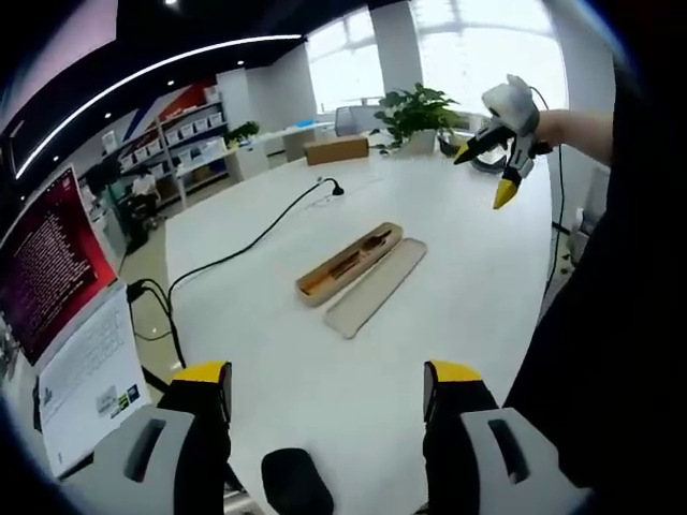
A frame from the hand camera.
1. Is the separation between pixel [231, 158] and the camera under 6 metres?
Yes
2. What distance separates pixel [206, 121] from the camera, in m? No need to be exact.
~3.5 metres
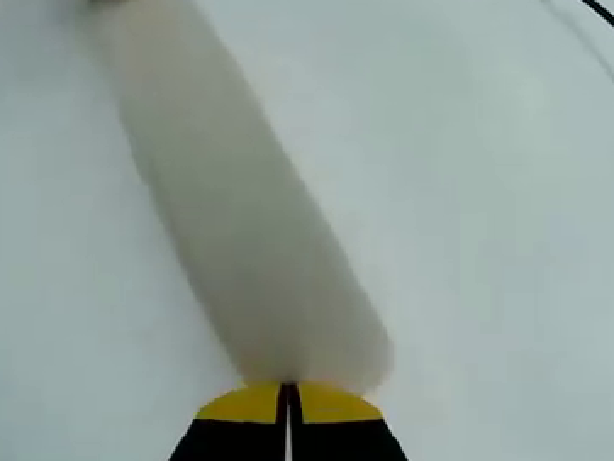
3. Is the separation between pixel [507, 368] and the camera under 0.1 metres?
No
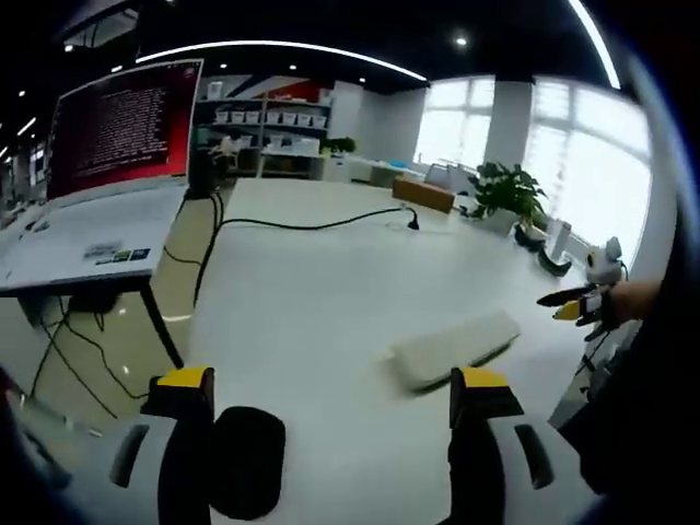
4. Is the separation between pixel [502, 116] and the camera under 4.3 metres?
Yes
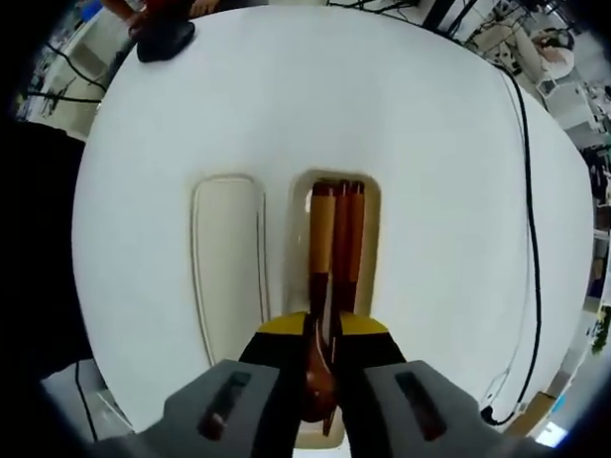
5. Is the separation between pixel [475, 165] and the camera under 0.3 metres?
Yes
